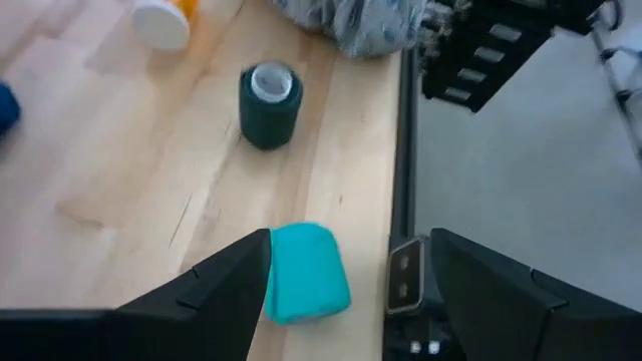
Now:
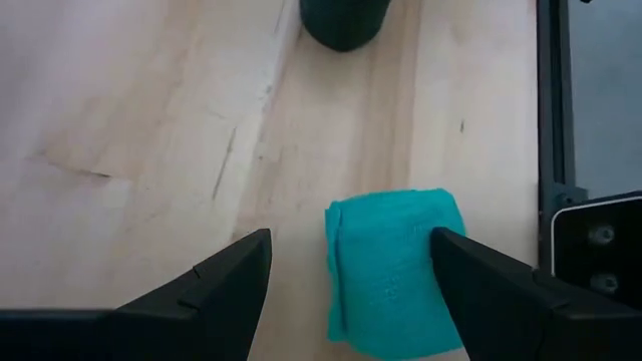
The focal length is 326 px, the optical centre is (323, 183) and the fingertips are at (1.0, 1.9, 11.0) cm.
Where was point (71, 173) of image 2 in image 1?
[78, 224]
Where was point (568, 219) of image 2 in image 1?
[395, 254]
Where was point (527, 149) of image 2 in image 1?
[383, 214]
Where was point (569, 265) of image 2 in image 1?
[394, 282]
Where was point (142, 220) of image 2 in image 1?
[122, 254]
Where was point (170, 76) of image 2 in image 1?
[150, 164]
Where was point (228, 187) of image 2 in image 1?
[181, 234]
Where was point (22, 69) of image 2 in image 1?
[53, 156]
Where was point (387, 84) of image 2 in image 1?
[293, 172]
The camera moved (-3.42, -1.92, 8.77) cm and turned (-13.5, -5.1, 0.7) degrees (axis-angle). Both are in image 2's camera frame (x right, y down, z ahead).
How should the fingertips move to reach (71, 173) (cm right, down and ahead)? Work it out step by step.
Same point in image 1: (78, 224)
Lens distortion: small
Corrected for the turn = (78, 224) rotated by (13.5, 5.1, -0.7) degrees = (121, 149)
Disparity in x = 121 − 71 = 50 px
Pixels from centre = 121 − 323 = -202 px
Depth = (focal length × move right − pixels from centre × move ahead) ÷ disparity = (326 × (-3.42) − (-202) × 8.77) ÷ 50 = (-1114.92 − (-1771.54)) ÷ 50 = 656.62 ÷ 50 = 13.1 cm
Right of the camera ≈ -10.3 cm
Down from the camera ≈ -0.4 cm
From the fingertips = (right, down, depth) − fingertips = (-10.3, -0.4, 13.1) − (1.0, 1.9, 11.0) = (-11.3, -2.3, 2.1) cm
Would closing now pinch that exact spot? no
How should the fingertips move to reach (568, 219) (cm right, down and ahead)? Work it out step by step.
Same point in image 1: (395, 254)
Lens distortion: small
Corrected for the turn = (395, 254) rotated by (13.5, 5.1, -0.7) degrees = (425, 176)
Disparity in x = 425 − 568 = -143 px
Pixels from centre = 425 − 323 = 102 px
Depth = (focal length × move right − pixels from centre × move ahead) ÷ disparity = (326 × (-3.42) − 102 × 8.77) ÷ (-143) = (-1114.92 − 894.54) ÷ (-143) = -2009.46 ÷ (-143) = 14.1 cm
Right of the camera ≈ 10.8 cm
Down from the camera ≈ 1.6 cm
From the fingertips = (right, down, depth) − fingertips = (10.8, 1.6, 14.1) − (1.0, 1.9, 11.0) = (9.8, -0.3, 3.1) cm
Would closing now pinch that exact spot? no
